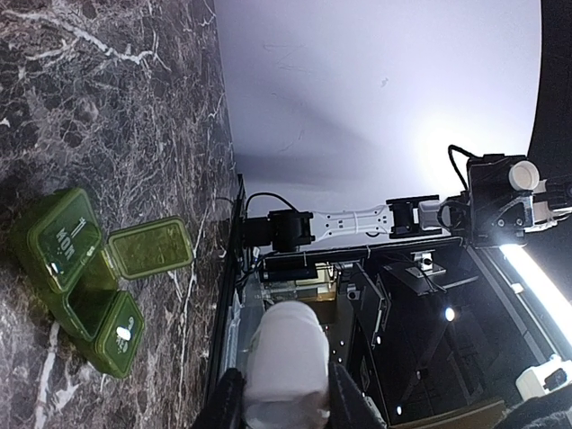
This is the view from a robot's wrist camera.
> please estimate depth for the spot at pixel (302, 229)
In centimeters, please.
61.7
> From where this photo was taken, how far away is the spot at pixel (466, 30) in centimeters?
62.1
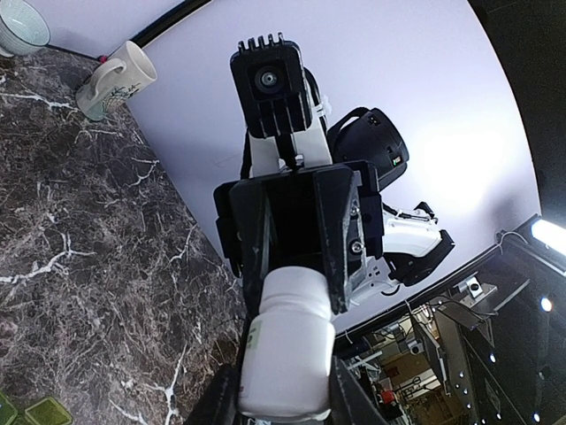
> please estimate depth for the spot at pixel (176, 266)
In centimeters, please.
52.2
> From where this photo was taken, how far away is the spot at pixel (206, 155) in centimeters?
73.5
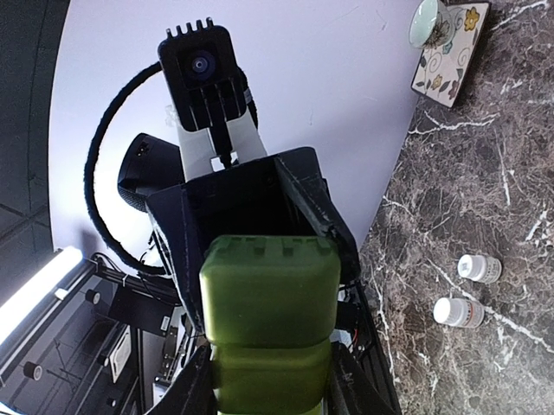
> please estimate depth for the spot at pixel (406, 14)
In centimeters, please.
54.4
> From where this photo was taken, how far away is the spot at pixel (379, 162) in centimeters?
68.1
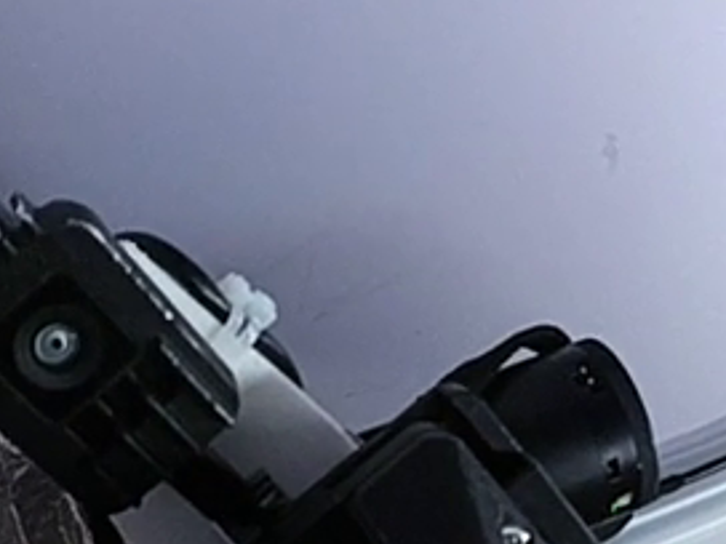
> please estimate depth for the spot at pixel (545, 86)
In centimeters, please.
66.7
> From where this photo was taken, how far away is the spot at pixel (407, 20) in centimeters?
67.2
